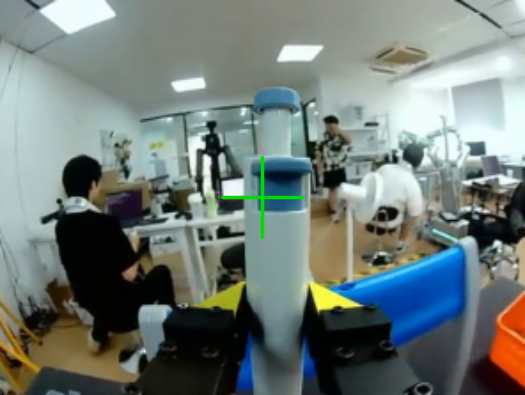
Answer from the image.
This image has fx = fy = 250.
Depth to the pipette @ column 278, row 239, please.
0.08 meters
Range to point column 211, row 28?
2.30 meters
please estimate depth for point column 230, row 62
3.43 meters
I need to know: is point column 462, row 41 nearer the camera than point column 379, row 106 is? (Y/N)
Y
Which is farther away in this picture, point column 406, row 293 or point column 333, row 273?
point column 333, row 273
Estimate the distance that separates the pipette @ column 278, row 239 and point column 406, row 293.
0.15 meters
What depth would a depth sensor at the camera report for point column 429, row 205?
3.19 meters
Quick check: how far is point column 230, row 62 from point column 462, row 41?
3.58 meters
